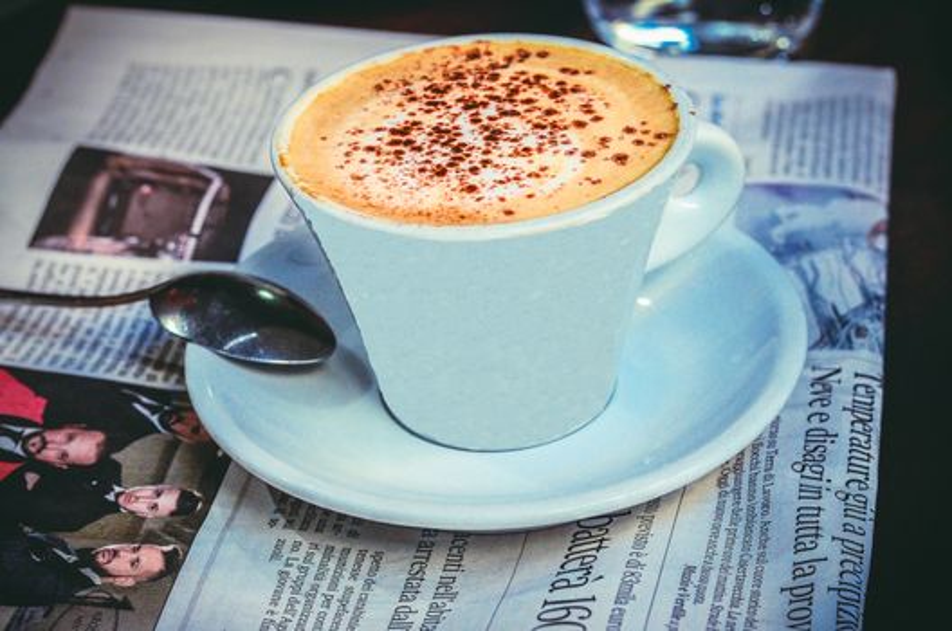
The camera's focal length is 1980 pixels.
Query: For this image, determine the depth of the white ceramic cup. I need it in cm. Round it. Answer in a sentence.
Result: The camera depth at the white ceramic cup is 42 cm.
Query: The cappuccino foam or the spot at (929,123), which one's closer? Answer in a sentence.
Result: For the spot at (929,123) versus the cappuccino foam, closer to the camera is the cappuccino foam.
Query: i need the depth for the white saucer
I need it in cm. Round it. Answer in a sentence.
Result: The distance between the lens and the white saucer is 44 cm.
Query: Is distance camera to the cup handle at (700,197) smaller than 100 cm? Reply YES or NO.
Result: YES.
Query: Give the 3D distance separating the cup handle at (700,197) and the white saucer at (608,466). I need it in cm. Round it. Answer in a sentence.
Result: The white saucer at (608,466) lies at a distance from the cup handle at (700,197) of about 7 cm.
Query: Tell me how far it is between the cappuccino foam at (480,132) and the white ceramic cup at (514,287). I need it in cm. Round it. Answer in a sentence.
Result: The distance separating the cappuccino foam at (480,132) and the white ceramic cup at (514,287) is roughly 4 cm.
